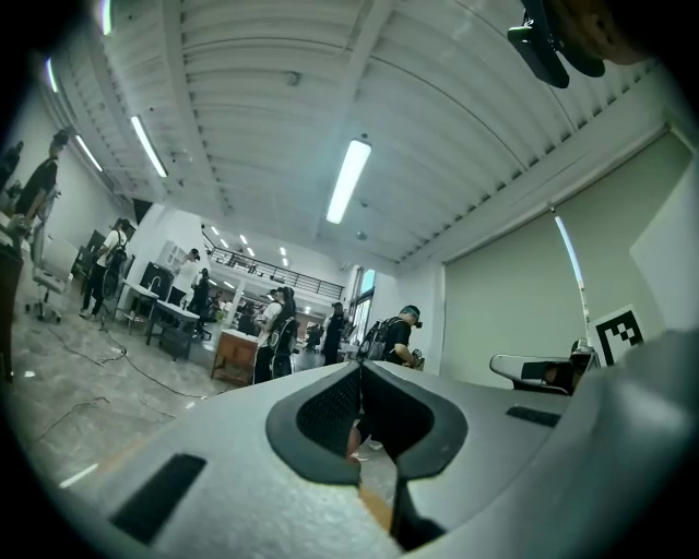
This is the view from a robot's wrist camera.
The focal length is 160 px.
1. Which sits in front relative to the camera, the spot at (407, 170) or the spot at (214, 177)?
It looks like the spot at (407, 170) is nearer.
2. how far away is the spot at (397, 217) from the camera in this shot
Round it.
Somewhere near 8 feet.
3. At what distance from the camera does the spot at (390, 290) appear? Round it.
That's 12 feet.
